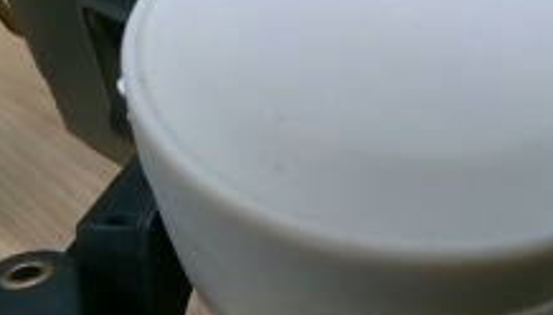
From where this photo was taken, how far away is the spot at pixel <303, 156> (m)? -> The spot at pixel <303, 156> lies at roughly 0.052 m from the camera.
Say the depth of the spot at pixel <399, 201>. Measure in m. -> The camera is separated from the spot at pixel <399, 201> by 0.049 m.
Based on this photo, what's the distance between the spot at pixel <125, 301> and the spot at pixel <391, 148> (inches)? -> The spot at pixel <125, 301> and the spot at pixel <391, 148> are 1.7 in apart.
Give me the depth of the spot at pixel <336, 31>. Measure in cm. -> Relative to the camera, the spot at pixel <336, 31> sits at a depth of 6.2 cm.
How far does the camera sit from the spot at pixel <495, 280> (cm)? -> The distance between the lens and the spot at pixel <495, 280> is 4.8 cm.
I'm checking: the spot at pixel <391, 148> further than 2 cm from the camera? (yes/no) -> yes
